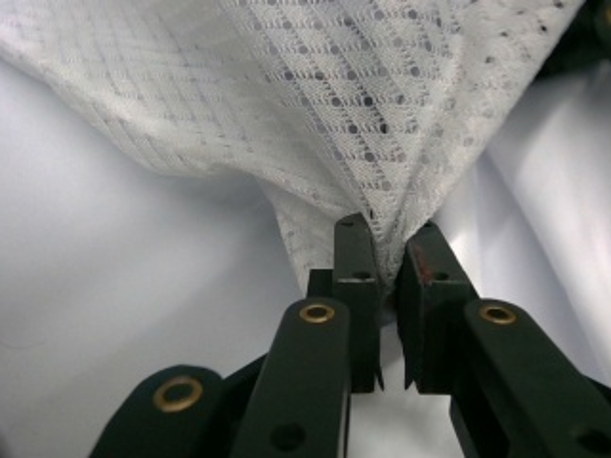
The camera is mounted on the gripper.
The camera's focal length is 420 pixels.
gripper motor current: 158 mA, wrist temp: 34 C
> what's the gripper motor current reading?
158 mA
> In three-dimensional space, how far apart are the spot at pixel x=501, y=285 and the perforated fabric at pixel x=386, y=105, in centimeters?
11.0 centimeters.
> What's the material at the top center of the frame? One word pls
Fabric
> Give me the range from the camera to the spot at pixel x=512, y=218. Measure in centimeters.
17.7 centimeters.
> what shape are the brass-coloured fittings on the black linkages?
They're round rings with a dark hole in the middle.
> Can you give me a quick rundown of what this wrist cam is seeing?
A black two-fingered gripper is pinching a piece of white mesh cloth with small holes in it. Behind it is a smooth, pale whitish surface with some soft folds on the right.
> How far off is the perforated fabric at pixel x=386, y=105 from whoever took this picture, in centimeters?
9.1 centimeters.
